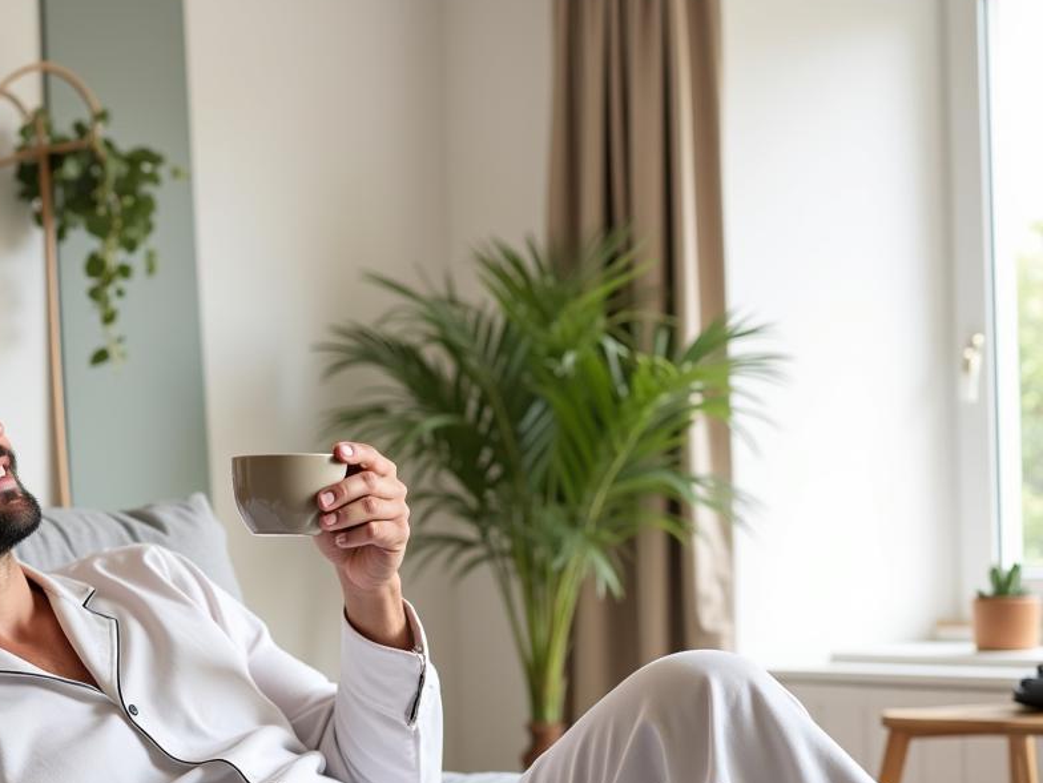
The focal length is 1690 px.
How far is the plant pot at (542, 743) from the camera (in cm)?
382.2
